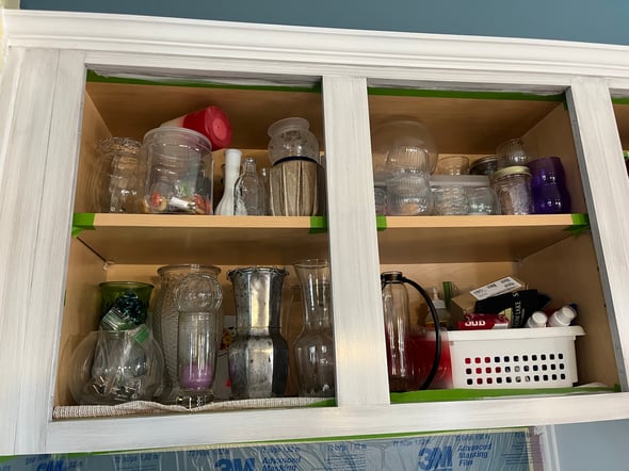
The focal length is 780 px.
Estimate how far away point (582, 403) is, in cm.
131.7
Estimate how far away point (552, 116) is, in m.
1.553
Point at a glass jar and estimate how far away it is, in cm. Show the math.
Position in the image: (171, 325)
Edge pixels: (166, 403), (177, 265)
Span in the image = sqrt((177 - 166)**2 + (403 - 265)**2) = 138 px
Real span ~ 25.7 cm
Depth = focal length * real span / span in the image = 780 * 25.7 / 138 = 145.3 cm
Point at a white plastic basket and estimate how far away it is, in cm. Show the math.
Position in the image: (514, 358)
Edge pixels: (451, 359), (576, 356)
Span in the image = sqrt((576 - 451)**2 + (359 - 356)**2) = 125 px
Real span ~ 22.8 cm
Depth = focal length * real span / span in the image = 780 * 22.8 / 125 = 142.3 cm
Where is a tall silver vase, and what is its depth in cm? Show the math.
Position in the image: (258, 335)
Edge pixels: (257, 266), (258, 398)
Span in the image = sqrt((258 - 257)**2 + (398 - 266)**2) = 132 px
Real span ~ 23.4 cm
Depth = focal length * real span / span in the image = 780 * 23.4 / 132 = 138.3 cm
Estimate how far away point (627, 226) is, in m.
1.406
